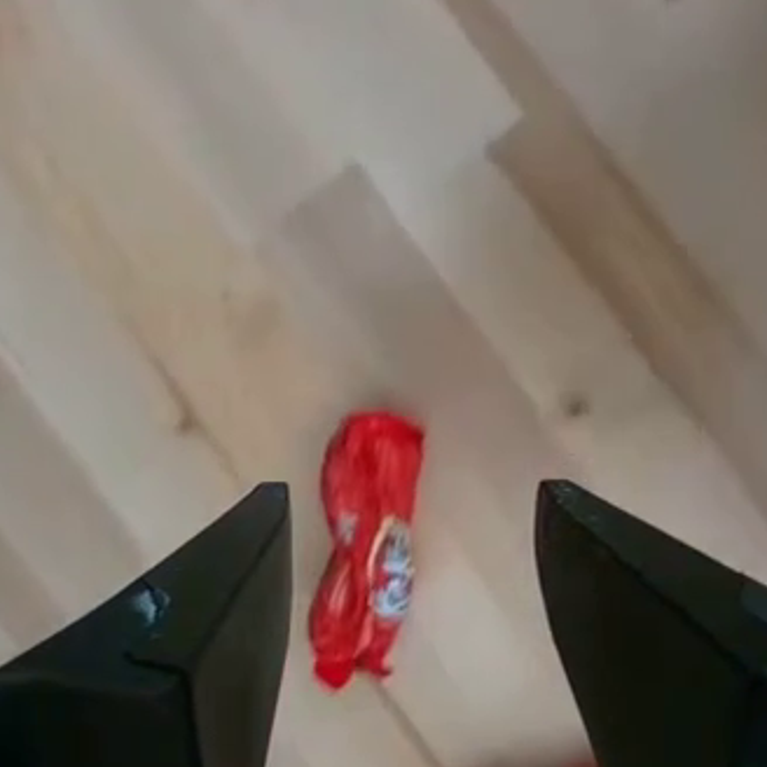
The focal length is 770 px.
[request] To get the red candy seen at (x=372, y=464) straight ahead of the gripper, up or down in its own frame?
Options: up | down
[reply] down
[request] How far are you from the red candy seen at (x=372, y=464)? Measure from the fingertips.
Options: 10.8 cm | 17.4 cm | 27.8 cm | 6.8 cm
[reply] 10.8 cm
